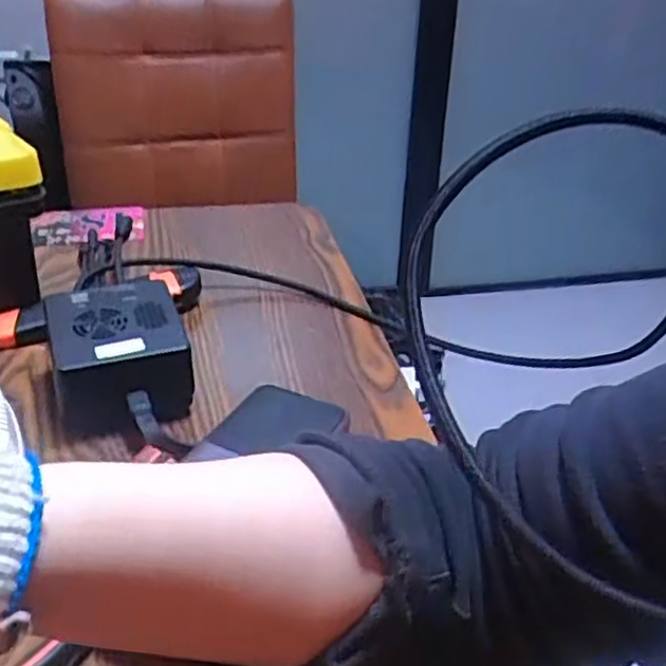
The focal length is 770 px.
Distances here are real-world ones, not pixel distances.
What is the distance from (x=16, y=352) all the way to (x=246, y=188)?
0.988 m

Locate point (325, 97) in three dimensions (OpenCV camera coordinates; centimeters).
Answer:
(-1.4, -41.1, 133.7)

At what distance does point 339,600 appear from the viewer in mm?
248

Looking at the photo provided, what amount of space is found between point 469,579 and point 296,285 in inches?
13.05

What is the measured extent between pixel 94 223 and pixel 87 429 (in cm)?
29.5

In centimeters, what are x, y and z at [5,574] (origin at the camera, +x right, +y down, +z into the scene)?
(-7.6, 5.6, 17.9)

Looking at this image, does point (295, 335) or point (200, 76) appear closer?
point (295, 335)

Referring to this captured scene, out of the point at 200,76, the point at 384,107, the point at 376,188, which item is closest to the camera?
the point at 200,76

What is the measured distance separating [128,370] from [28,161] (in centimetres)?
15.4

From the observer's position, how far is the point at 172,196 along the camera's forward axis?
1390 millimetres

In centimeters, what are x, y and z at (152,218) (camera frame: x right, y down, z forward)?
(-15.6, -9.9, 66.1)

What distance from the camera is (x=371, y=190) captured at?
65.35 inches

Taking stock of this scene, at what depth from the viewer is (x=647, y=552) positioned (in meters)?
0.226

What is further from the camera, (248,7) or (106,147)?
(106,147)

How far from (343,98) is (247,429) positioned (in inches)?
42.60

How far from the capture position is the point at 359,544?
25.1 centimetres

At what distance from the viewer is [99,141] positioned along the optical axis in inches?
47.30

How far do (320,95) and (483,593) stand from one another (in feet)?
3.858

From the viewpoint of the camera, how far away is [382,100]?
4.378 ft

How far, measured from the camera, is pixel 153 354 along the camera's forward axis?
1.363 ft

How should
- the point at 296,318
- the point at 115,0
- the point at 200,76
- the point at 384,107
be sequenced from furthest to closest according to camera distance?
the point at 384,107, the point at 200,76, the point at 115,0, the point at 296,318

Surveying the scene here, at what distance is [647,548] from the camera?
0.226 meters

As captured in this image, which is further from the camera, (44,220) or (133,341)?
(44,220)
